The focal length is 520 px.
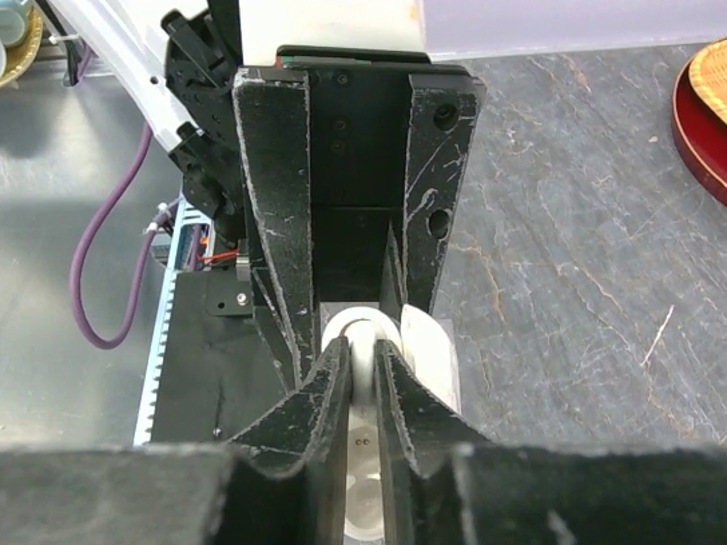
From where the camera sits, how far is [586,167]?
53.8 cm

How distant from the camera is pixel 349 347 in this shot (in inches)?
5.86

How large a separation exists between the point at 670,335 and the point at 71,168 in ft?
2.067

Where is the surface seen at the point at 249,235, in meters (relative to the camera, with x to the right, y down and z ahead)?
(-0.041, -0.013, 0.191)

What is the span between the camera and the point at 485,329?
1.490 feet

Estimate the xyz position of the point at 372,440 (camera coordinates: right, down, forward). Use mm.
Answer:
(3, 48, 149)

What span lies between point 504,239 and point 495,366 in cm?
13.0

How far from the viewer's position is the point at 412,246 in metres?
0.166

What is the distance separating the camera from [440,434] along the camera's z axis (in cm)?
8.3

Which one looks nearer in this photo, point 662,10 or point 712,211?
point 712,211

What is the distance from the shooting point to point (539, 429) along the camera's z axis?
40.7cm

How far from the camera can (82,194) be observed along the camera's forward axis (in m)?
0.566

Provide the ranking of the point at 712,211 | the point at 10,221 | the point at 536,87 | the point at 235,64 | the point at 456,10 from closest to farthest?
1. the point at 235,64
2. the point at 712,211
3. the point at 10,221
4. the point at 536,87
5. the point at 456,10

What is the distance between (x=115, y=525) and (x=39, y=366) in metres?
0.515

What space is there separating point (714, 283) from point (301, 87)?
1.510 feet

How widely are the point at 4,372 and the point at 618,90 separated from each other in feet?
2.271

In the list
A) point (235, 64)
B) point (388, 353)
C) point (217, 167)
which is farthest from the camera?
point (217, 167)

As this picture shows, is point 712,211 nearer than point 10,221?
Yes

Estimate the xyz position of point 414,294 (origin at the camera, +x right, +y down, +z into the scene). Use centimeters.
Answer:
(1.6, 0.7, 16.7)

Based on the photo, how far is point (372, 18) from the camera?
0.529ft

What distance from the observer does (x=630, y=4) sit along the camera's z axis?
0.657 meters

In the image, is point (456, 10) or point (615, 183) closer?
point (615, 183)

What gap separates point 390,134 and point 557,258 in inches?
14.18
